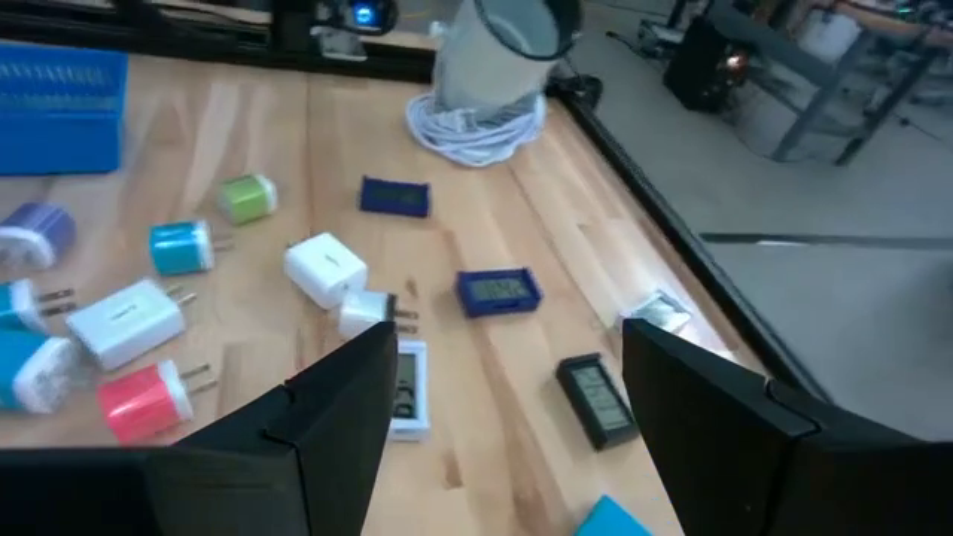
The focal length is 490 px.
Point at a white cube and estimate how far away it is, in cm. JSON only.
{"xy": [325, 268], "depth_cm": 33.2}
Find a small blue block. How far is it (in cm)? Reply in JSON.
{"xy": [606, 508], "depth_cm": 26.6}
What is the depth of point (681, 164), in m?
2.60
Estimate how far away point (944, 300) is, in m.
2.19
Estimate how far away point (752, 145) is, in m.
3.03
